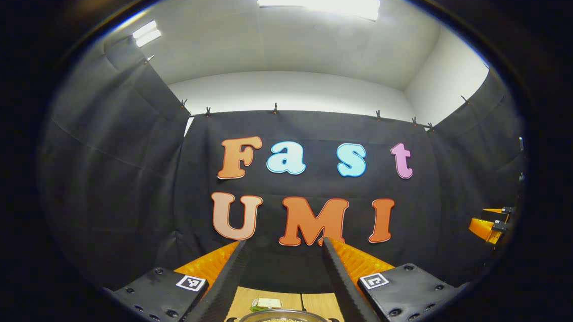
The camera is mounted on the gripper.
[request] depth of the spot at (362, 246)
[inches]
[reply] Roughly 25.8 in.
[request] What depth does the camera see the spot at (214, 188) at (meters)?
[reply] Its depth is about 0.861 m.
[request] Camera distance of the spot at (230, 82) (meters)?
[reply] Depth: 2.108 m.
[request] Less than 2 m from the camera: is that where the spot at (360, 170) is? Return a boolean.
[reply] true
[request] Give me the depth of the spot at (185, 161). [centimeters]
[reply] The spot at (185, 161) sits about 91.2 cm away.
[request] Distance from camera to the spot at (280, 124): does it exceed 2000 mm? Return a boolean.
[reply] false
